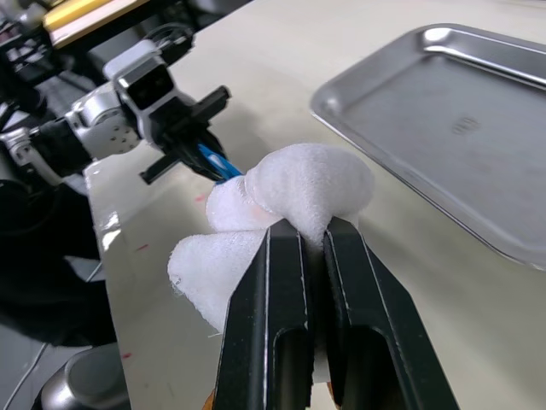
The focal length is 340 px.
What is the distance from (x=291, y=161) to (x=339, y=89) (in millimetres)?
334

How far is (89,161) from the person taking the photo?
1.252 feet

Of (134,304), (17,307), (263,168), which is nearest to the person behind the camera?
(263,168)

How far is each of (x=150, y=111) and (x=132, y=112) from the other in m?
0.049

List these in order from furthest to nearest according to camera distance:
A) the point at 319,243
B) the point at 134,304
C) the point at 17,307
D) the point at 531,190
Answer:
the point at 17,307
the point at 134,304
the point at 531,190
the point at 319,243

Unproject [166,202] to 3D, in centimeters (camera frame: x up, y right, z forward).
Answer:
(-0.1, -12.4, 39.8)

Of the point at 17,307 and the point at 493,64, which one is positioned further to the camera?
the point at 17,307

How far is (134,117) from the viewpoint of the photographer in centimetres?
34.8

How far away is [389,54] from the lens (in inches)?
16.07

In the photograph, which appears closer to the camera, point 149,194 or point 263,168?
point 263,168

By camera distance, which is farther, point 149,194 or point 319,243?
point 149,194

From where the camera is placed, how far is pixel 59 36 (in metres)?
1.253

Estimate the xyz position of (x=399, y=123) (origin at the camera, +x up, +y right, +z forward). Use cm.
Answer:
(8.1, 13.4, 34.9)

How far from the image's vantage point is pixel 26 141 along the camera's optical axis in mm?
345

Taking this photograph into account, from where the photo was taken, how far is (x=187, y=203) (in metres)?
0.383

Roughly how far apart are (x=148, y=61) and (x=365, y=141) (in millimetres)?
215

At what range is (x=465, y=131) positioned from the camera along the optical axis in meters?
0.316

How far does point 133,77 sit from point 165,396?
255mm

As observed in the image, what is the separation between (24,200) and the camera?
35.8 cm

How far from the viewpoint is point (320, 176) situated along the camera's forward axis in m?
0.089

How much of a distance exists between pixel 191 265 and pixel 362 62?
37.2 cm

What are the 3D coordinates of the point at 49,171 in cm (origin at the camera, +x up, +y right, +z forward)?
(3.3, -24.2, 36.4)

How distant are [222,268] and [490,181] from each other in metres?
0.260
